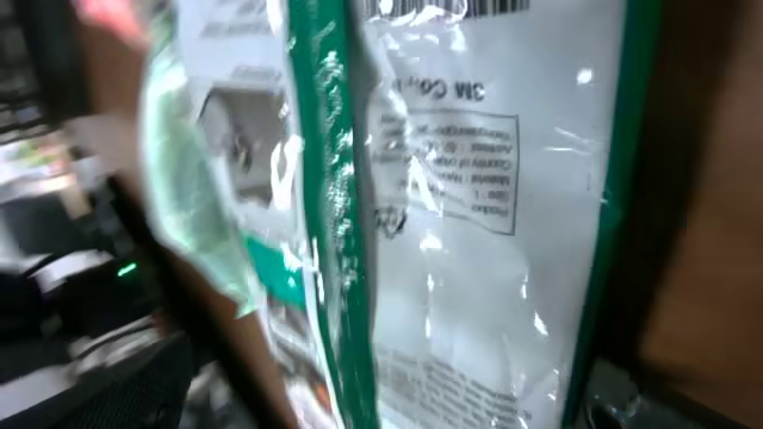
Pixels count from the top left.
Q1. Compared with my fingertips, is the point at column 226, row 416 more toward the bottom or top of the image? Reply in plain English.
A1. The point at column 226, row 416 is closer to the bottom edge than the fingertips.

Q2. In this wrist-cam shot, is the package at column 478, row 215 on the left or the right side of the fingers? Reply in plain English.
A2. Right!

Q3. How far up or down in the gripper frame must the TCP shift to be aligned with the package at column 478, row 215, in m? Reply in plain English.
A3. Roughly 0.039 meters up.

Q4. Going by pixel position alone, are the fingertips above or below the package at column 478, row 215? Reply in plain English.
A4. In the picture, the fingertips are below the package at column 478, row 215.

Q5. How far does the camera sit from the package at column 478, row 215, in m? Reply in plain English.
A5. It's 0.077 meters away.

